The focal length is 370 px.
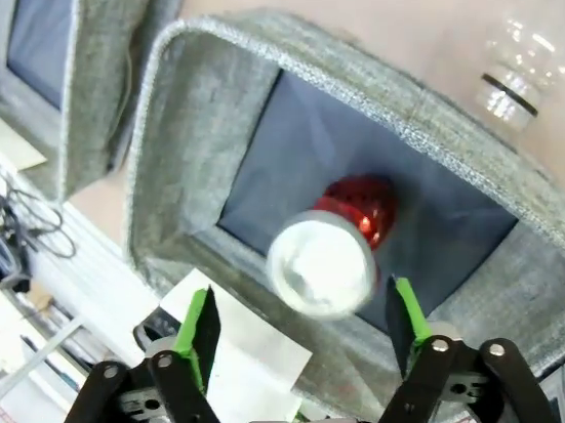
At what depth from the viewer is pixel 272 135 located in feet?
0.941

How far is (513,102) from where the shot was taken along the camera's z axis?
179mm

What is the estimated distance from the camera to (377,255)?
0.979 ft

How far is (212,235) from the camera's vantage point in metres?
0.341

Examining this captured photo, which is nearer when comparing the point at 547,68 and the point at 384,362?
the point at 547,68

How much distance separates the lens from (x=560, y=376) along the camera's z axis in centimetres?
106.7

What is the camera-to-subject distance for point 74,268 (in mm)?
726

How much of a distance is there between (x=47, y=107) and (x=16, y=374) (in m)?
0.675

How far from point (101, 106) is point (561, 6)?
1.160 feet

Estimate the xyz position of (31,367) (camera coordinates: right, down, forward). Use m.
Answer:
(-0.590, 0.362, 0.683)

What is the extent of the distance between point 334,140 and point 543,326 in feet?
0.646

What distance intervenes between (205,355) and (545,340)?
0.197 meters

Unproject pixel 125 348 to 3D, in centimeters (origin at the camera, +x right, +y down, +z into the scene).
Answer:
(-36.4, 31.7, 77.6)

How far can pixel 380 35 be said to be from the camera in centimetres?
23.3

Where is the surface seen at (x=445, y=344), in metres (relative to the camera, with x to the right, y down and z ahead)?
(0.051, 0.042, 0.105)

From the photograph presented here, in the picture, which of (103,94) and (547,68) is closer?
(547,68)

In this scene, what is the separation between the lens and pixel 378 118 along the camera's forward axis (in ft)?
0.494

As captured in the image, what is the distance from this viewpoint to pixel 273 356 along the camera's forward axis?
288mm

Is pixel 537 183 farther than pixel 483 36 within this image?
No

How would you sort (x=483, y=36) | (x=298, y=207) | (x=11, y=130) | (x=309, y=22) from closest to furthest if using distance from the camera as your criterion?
1. (x=483, y=36)
2. (x=309, y=22)
3. (x=298, y=207)
4. (x=11, y=130)

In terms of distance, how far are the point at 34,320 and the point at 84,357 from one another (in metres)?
0.195

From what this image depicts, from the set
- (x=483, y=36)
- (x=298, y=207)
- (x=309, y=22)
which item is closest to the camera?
(x=483, y=36)

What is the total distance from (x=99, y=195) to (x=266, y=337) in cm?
25.1
